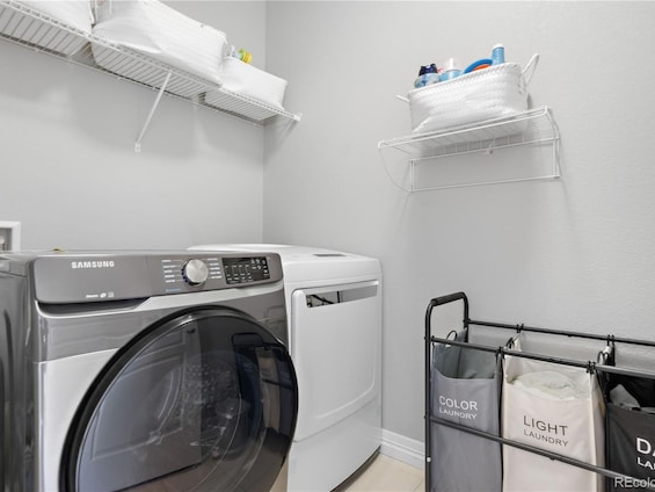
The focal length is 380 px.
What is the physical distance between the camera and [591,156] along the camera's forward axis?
1.31 metres

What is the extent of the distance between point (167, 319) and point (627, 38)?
1.63 m

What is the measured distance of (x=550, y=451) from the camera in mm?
1081

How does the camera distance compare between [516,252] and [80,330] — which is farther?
[516,252]

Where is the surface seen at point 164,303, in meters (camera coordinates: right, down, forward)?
(-0.38, 0.13, 0.87)

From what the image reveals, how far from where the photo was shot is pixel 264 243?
7.41 feet

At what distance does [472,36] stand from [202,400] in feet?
5.40

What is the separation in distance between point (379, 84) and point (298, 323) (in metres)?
1.22

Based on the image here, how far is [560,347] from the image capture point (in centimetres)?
136

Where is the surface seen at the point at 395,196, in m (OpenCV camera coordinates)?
(0.31, -0.22, 1.75)

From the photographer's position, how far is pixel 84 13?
1244mm

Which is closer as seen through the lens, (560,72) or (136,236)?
(560,72)

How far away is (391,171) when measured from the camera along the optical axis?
1.76m

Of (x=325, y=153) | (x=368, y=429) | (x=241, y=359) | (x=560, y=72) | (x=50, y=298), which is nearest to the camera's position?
(x=50, y=298)

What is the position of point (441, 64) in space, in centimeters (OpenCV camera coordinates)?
(48, -77, 164)

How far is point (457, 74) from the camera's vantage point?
1.39 metres

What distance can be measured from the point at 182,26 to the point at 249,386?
4.22 ft

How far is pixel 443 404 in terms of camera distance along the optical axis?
4.13ft

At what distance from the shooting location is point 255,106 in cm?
193

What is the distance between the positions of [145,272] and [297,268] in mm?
502

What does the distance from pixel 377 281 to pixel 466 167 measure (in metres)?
0.61

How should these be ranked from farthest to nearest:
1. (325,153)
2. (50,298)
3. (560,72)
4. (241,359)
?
(325,153), (560,72), (241,359), (50,298)
